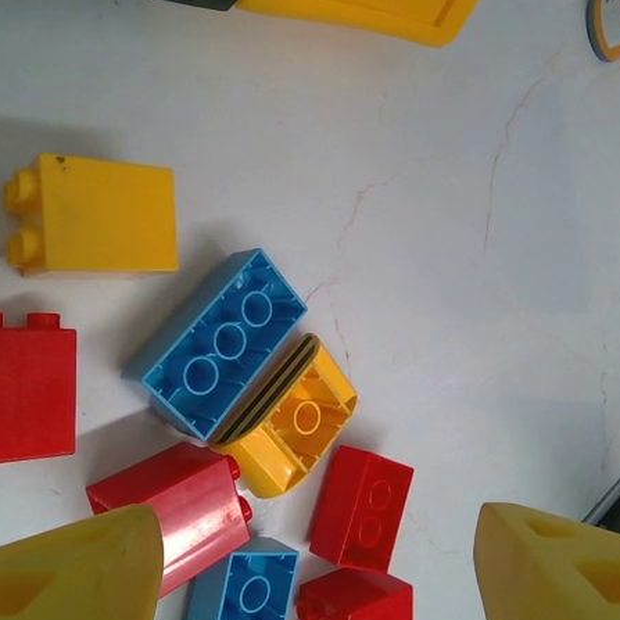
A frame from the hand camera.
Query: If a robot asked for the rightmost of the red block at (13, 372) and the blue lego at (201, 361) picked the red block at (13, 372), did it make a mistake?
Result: yes
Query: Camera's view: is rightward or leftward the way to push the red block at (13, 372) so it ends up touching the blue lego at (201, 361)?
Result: rightward
